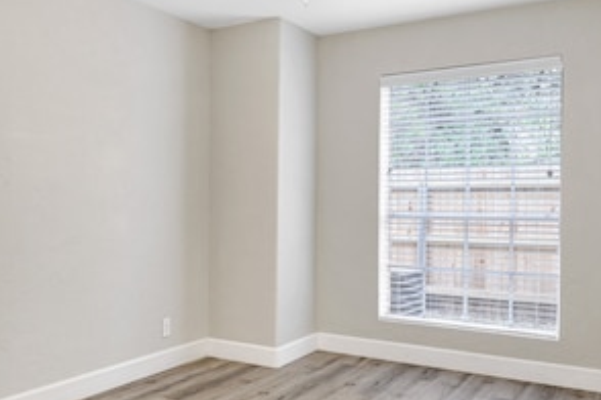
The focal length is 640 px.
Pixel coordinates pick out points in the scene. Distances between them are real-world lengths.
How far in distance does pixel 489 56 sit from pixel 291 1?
1.44m

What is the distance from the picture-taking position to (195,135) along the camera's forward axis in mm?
4745

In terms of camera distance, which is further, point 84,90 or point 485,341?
point 485,341

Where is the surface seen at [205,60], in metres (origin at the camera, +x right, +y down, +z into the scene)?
(-0.74, -1.08, 4.87)

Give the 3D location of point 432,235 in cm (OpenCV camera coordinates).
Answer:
(97, 27, 483)

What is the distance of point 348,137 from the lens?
5.04m

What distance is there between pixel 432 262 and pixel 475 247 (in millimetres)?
337

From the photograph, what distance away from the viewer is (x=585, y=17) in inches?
166

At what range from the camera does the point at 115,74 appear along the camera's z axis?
403 cm

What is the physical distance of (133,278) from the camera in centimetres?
419

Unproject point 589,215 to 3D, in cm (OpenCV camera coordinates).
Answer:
(186, 10, 424)

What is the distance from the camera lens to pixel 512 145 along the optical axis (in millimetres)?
4524

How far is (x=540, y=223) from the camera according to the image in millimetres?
4456

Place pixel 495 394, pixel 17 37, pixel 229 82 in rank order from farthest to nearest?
pixel 229 82 > pixel 495 394 > pixel 17 37

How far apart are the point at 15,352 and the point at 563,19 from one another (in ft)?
13.0

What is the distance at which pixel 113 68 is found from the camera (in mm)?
4015

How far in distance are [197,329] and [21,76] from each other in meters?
2.28

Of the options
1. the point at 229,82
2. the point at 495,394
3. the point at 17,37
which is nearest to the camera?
the point at 17,37

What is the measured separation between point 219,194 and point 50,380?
6.13 feet

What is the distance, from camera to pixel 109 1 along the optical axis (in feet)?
13.0

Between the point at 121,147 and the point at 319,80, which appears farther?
the point at 319,80

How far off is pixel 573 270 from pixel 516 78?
135 cm
